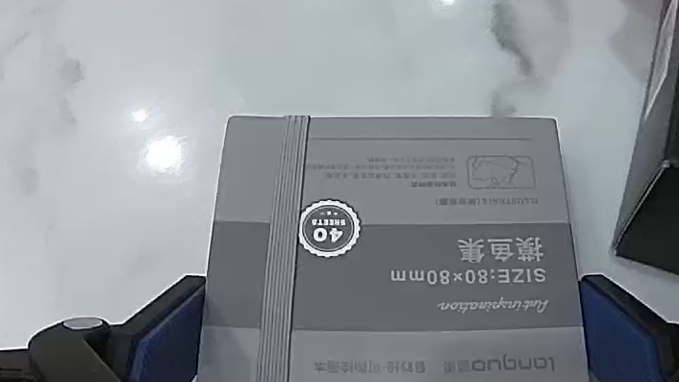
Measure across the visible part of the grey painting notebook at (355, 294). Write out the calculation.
Physical span ≈ 7.0 cm
Opposite edges: (205, 293), (579, 297)
Span in the image = √((579 − 205)² + (297 − 293)²) = 374 px
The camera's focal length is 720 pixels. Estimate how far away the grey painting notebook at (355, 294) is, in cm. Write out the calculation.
Distance = focal length × physical span ÷ span in the image = 720 × 7.0 ÷ 374 = 13.5 cm
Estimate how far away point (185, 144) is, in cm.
18.9
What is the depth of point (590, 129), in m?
0.192
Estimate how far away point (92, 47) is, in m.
0.209
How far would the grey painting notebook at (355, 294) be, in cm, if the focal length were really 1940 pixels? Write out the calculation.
Distance = focal length × physical span ÷ span in the image = 1940 × 7.0 ÷ 374 = 36.3 cm
